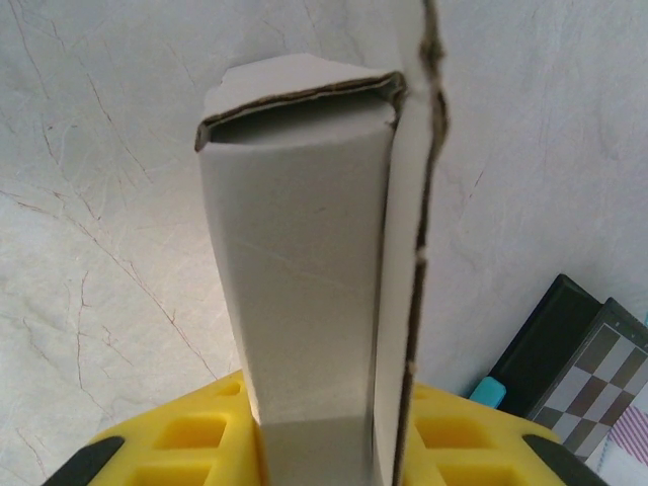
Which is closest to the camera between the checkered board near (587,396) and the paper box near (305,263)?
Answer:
The paper box
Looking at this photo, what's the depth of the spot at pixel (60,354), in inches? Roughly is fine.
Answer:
About 7 in
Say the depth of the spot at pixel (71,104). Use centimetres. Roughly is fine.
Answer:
About 14 cm
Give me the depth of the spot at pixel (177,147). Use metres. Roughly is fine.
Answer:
About 0.16 m
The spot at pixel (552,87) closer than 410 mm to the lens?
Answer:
Yes
